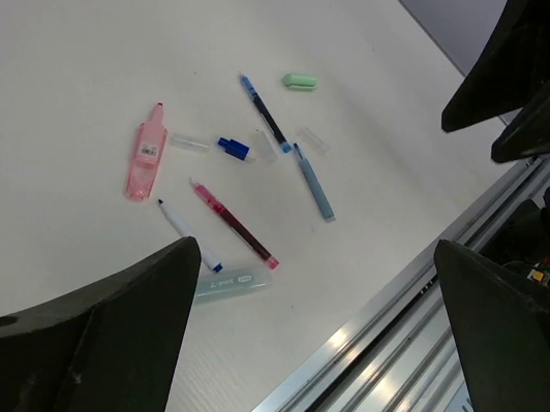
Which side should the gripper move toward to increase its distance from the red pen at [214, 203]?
Right.
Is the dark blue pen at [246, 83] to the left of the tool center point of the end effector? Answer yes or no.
Yes.
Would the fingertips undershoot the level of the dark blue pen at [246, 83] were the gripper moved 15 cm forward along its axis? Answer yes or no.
Yes.
